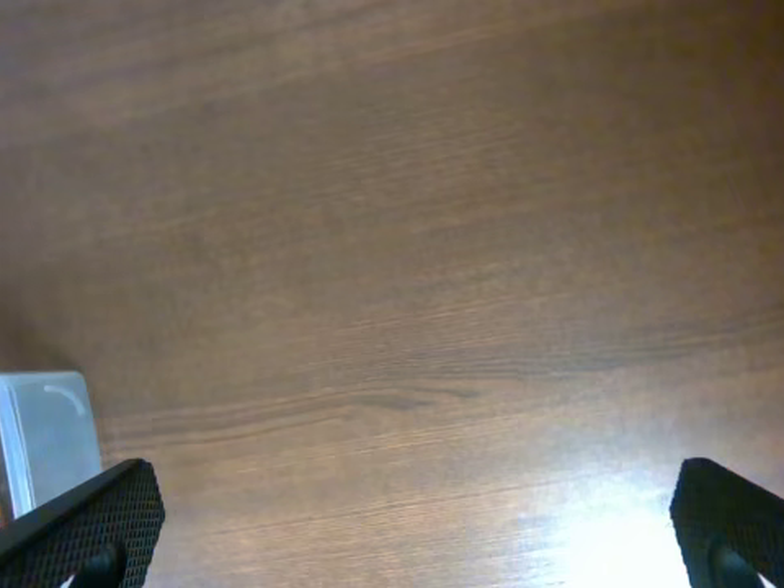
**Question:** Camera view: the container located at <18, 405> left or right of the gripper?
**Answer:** My answer: left.

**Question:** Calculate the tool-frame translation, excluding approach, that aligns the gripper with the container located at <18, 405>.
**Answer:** The gripper should go 25.3 cm to the left and 13.6 cm down.

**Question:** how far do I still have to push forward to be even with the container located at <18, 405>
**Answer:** Looks like 20.4 cm.

